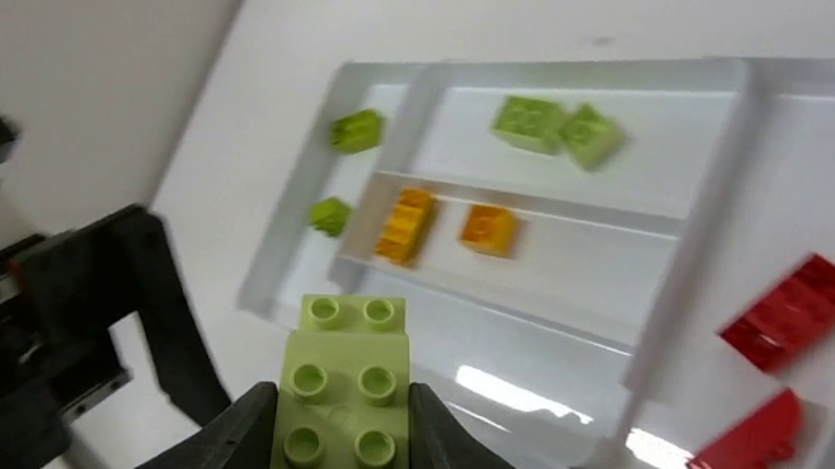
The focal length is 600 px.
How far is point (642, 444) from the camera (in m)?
0.350
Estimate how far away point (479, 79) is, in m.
0.497
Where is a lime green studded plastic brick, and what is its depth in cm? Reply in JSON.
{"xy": [591, 137], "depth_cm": 40.7}
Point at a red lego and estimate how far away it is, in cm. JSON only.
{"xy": [742, 451], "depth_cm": 29.1}
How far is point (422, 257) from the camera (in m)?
0.496
